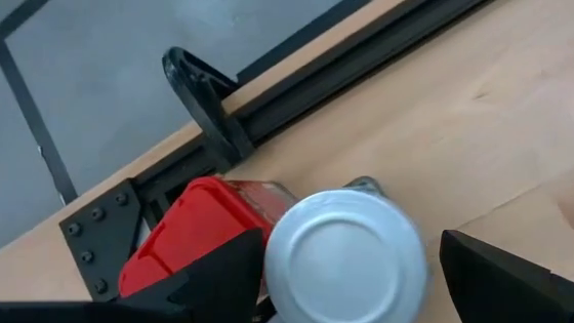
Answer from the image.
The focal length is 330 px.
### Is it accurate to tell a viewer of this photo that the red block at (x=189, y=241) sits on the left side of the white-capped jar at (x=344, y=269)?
yes

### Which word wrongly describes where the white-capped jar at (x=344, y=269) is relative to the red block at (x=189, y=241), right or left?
left

